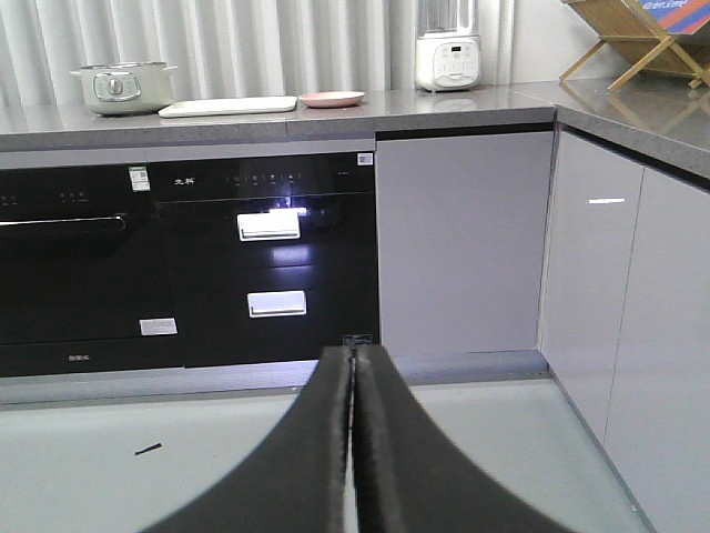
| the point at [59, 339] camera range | 5.2 ft. |
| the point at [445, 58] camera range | 5.8 ft. |
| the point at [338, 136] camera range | 4.6 ft. |
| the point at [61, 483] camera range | 4.5 ft. |
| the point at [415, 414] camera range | 0.3 ft. |
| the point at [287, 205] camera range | 4.8 ft. |
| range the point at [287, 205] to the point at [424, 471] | 4.6 ft. |
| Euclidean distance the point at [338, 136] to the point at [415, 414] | 4.4 ft. |
